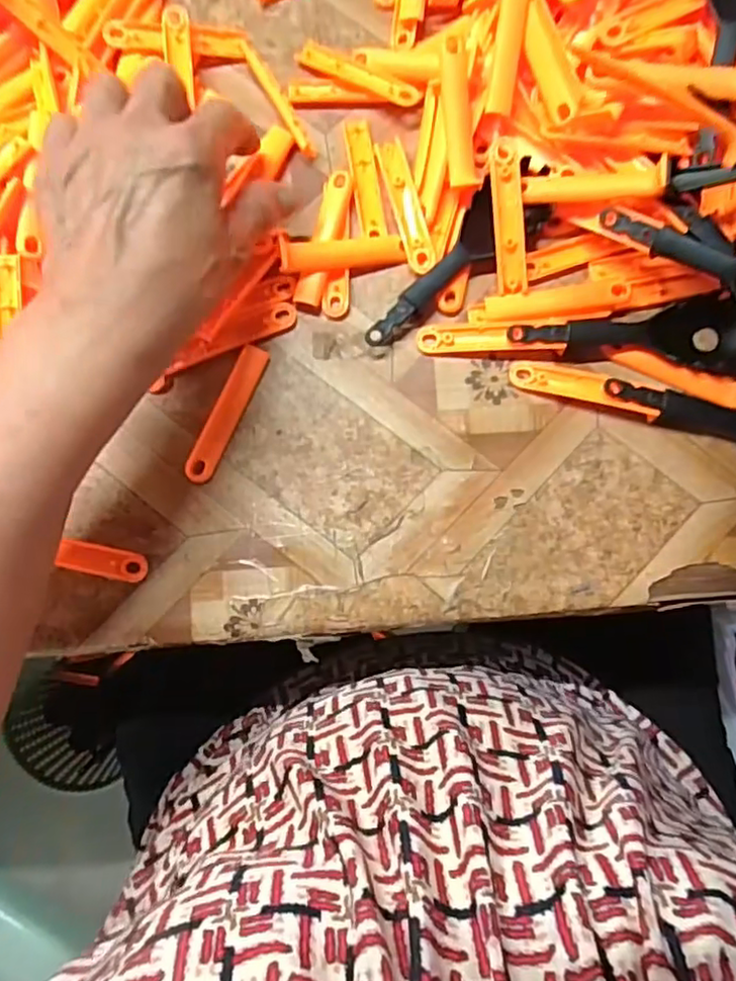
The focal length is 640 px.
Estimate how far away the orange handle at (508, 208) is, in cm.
32.8
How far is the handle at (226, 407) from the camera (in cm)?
33.2
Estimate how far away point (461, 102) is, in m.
0.331
